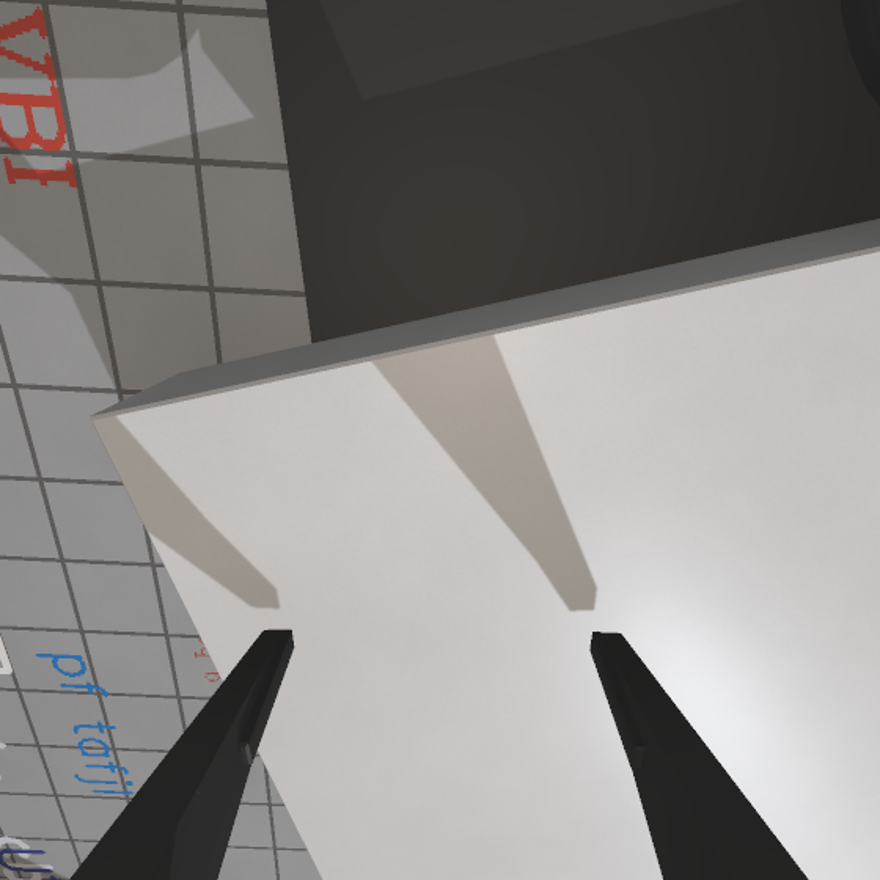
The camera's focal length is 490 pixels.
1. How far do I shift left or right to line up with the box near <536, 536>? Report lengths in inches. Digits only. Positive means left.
-0.8
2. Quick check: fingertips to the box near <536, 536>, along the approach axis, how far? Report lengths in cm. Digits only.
0.6
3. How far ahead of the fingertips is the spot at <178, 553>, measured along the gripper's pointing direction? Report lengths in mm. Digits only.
6
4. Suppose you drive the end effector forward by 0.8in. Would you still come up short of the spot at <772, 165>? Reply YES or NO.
YES
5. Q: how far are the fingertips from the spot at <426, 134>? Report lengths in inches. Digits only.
4.5
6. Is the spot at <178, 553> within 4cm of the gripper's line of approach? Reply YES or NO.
NO
